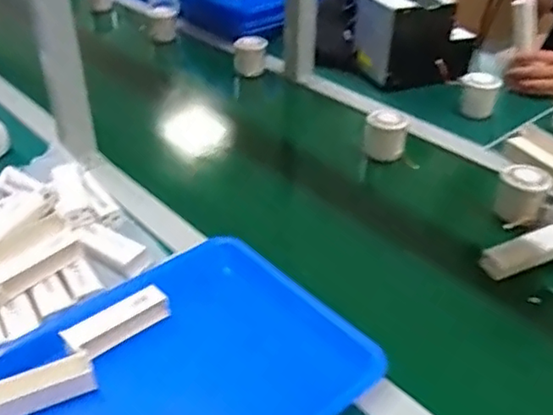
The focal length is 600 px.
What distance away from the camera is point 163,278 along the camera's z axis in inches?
24.53

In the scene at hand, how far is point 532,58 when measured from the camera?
1022 millimetres

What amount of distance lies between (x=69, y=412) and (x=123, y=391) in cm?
5.0

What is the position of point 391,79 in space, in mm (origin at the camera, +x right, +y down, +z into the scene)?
(198, -220, 1033)

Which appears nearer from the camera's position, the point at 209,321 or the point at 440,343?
the point at 209,321

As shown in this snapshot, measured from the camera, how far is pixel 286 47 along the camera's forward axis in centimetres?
107.5

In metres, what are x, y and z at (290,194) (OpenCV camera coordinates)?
(0.028, -0.027, 1.242)

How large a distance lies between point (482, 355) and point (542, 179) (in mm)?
239

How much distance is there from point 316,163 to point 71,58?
0.529 metres

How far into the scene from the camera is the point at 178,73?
132.4 cm

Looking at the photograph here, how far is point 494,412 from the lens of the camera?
0.766 m

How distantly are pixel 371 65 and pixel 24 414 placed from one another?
799mm

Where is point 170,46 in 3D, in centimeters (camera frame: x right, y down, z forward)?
(-22.6, -34.4, 127.0)

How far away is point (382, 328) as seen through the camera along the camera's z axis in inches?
33.06

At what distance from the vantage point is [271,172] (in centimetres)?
126.3

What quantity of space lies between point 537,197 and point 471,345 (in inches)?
8.31

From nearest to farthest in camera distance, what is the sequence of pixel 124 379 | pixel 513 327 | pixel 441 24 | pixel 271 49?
pixel 124 379 → pixel 513 327 → pixel 441 24 → pixel 271 49

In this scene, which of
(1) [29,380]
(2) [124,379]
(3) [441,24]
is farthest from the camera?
(3) [441,24]

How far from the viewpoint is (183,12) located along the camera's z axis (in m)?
1.278

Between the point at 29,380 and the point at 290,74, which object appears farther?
the point at 290,74

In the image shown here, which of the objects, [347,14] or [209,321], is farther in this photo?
[347,14]

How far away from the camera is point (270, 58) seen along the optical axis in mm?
1116

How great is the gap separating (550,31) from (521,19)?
0.934 ft
